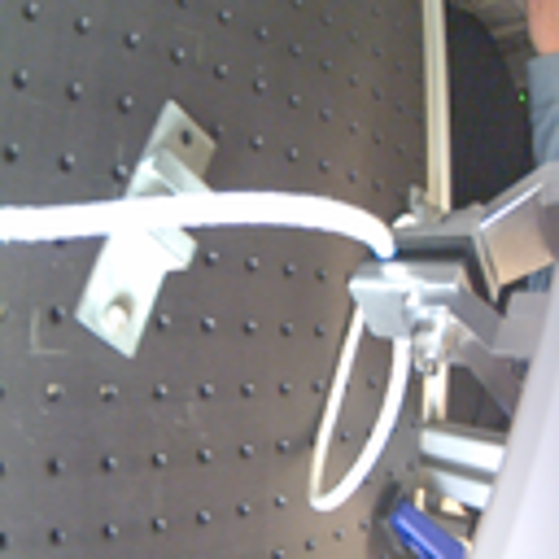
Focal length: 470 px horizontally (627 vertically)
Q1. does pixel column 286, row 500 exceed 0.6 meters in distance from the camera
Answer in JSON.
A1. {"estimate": false}

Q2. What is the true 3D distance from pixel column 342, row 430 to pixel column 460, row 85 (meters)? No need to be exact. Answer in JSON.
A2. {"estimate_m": 0.52}

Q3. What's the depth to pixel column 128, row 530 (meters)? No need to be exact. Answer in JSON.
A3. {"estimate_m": 0.19}

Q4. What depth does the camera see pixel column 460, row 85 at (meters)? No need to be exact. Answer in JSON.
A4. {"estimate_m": 0.64}

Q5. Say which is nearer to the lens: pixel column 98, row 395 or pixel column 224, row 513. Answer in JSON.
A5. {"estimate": "pixel column 98, row 395"}

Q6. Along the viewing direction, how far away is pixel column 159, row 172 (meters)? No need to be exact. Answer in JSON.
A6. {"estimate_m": 0.18}

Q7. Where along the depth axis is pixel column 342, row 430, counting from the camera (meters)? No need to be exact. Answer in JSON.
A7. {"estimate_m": 0.28}

